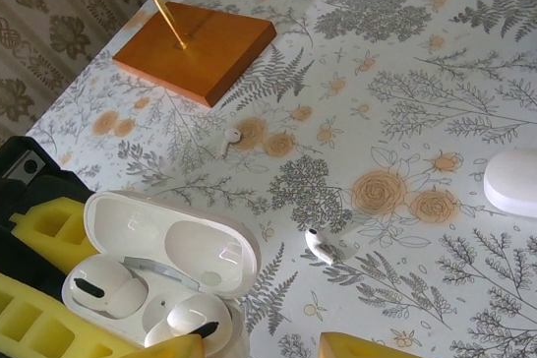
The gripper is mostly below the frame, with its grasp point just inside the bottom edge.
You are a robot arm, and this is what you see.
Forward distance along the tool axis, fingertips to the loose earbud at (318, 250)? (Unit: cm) 17.6
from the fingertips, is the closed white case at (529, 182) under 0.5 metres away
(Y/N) Y
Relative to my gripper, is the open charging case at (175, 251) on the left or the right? left
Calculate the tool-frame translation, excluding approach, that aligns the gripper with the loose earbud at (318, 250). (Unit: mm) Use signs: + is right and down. +46, +79
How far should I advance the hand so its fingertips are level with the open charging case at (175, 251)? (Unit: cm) 2.5
